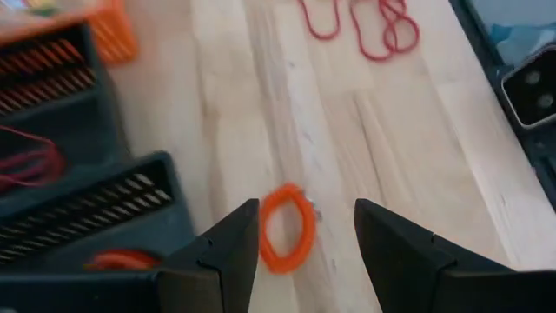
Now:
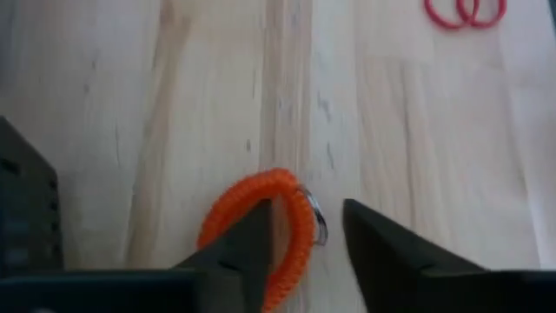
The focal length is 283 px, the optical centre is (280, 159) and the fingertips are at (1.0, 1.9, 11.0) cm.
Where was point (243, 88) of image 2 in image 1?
[256, 138]
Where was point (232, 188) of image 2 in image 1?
[264, 200]
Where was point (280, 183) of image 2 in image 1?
[289, 190]
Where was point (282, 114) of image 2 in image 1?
[282, 147]
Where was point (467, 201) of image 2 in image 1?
[421, 174]
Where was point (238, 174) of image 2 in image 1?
[265, 190]
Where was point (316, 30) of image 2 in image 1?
[291, 89]
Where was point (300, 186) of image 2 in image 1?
[302, 190]
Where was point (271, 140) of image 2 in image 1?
[279, 165]
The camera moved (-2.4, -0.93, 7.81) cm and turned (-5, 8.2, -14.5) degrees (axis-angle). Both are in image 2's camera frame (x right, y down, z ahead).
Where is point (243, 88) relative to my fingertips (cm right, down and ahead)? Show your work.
Same point in image 1: (256, 138)
Lens distortion: small
With the camera's turn undone = (256, 138) rotated by (5, -8.2, 14.5) degrees = (224, 102)
Disparity in x = 224 − 243 = -19 px
Pixels from centre = 224 − 280 = -56 px
Depth = (focal length × move right − pixels from centre × move ahead) / disparity = (283 × (-2.4) − (-56) × 7.81) / (-19) = (-679.2 − (-437.36)) / (-19) = -241.84 / (-19) = 12.7 cm
Right of the camera = (x − centre x) × depth / focal length = (243 − 280) × 12.7 / 283 = -1.7 cm
Down from the camera = (y − centre y) × depth / focal length = (88 − 159) × 12.7 / 283 = -3.2 cm
From the fingertips = (right, down, depth) − fingertips = (-1.7, -3.2, 12.7) − (1.0, 1.9, 11.0) = (-2.7, -5.1, 1.7) cm
Between the fingers? no
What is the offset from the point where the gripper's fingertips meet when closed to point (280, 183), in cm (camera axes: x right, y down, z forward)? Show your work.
Same point in image 1: (289, 190)
Lens distortion: small
With the camera's turn undone = (289, 190) rotated by (5, -8.2, 14.5) degrees = (244, 162)
Disparity in x = 244 − 280 = -36 px
Pixels from centre = 244 − 280 = -36 px
Depth = (focal length × move right − pixels from centre × move ahead) / disparity = (283 × (-2.4) − (-36) × 7.81) / (-36) = (-679.2 − (-281.16)) / (-36) = -398.04 / (-36) = 11.1 cm
Right of the camera = (x − centre x) × depth / focal length = (280 − 280) × 11.1 / 283 = 0.0 cm
Down from the camera = (y − centre y) × depth / focal length = (183 − 159) × 11.1 / 283 = 0.9 cm
From the fingertips = (right, down, depth) − fingertips = (0.0, 0.9, 11.1) − (1.0, 1.9, 11.0) = (-1.0, -1.0, 0.1) cm
Between the fingers? yes
